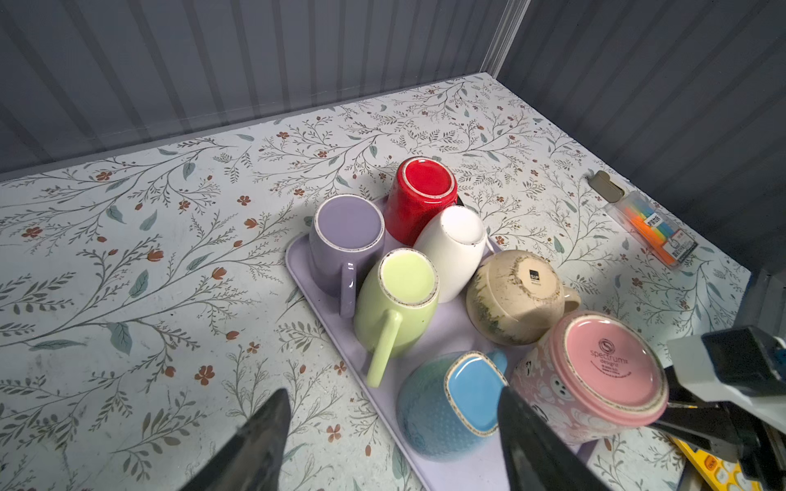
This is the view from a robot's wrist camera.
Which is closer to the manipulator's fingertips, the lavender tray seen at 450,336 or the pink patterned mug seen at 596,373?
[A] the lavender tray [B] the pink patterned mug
[B]
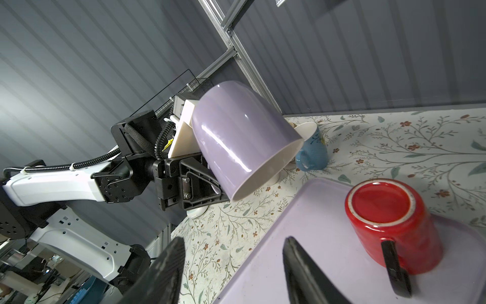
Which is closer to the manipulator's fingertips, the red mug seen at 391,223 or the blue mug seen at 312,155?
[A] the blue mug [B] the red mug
[B]
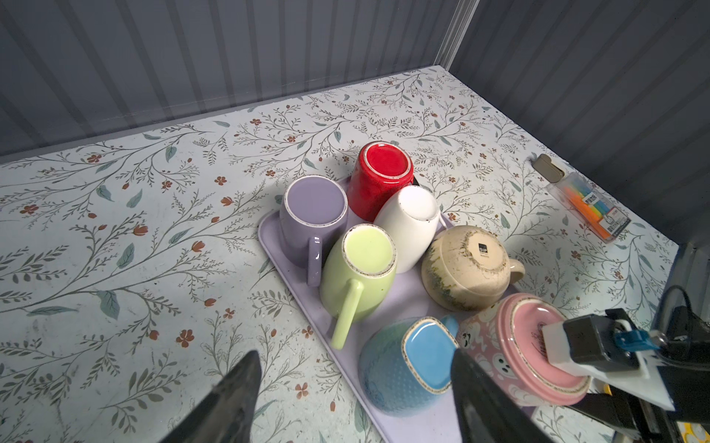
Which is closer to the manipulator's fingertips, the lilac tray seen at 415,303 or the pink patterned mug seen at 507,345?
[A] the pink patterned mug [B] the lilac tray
[A]
